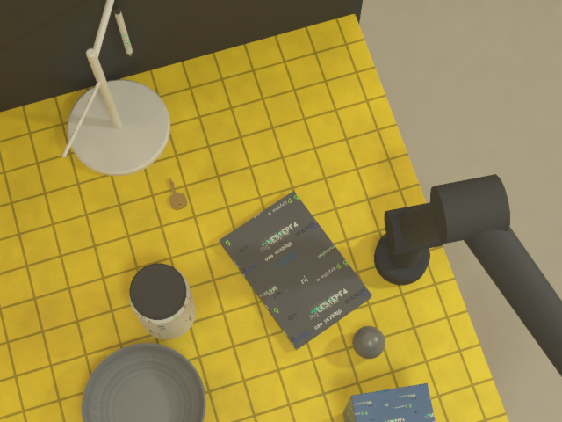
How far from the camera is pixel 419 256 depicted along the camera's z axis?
141.5cm

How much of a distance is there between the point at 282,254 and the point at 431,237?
34.4 centimetres

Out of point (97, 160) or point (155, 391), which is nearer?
point (155, 391)

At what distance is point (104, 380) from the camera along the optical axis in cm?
140.4

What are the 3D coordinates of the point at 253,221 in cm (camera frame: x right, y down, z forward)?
(-4.1, 1.5, 148.5)

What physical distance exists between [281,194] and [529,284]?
556 mm

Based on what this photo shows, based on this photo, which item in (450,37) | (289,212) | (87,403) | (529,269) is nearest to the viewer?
(529,269)

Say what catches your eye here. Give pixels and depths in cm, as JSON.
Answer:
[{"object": "ball", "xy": [369, 342], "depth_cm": 139.5}, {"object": "pen", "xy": [122, 29], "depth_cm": 141.6}]

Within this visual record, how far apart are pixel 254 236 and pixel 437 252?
270mm

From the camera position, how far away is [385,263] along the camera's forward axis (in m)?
1.442

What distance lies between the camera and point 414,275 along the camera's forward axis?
1.437m

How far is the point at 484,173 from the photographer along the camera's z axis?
2475mm

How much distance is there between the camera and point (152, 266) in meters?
1.339

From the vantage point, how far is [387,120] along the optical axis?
155.1cm

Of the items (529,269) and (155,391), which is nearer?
(529,269)

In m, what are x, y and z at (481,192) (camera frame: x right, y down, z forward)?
(0.198, -0.018, 0.999)

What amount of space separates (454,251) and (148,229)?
3.621 ft

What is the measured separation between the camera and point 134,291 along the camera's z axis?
4.357ft
